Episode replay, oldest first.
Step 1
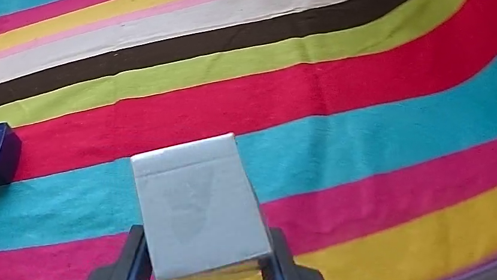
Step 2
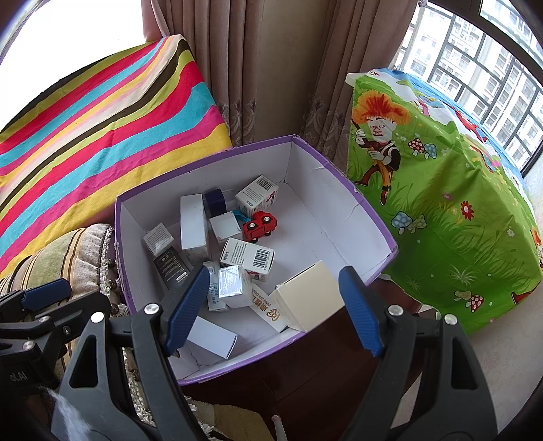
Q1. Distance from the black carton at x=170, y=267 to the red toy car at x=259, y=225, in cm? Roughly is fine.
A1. 14 cm

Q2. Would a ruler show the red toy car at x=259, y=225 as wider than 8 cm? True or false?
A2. false

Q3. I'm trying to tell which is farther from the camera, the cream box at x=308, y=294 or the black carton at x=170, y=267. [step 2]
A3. the black carton

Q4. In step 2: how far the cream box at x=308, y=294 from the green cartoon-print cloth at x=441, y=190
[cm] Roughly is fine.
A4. 35 cm

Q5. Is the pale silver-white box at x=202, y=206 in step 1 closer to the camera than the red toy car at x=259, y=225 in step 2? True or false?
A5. true

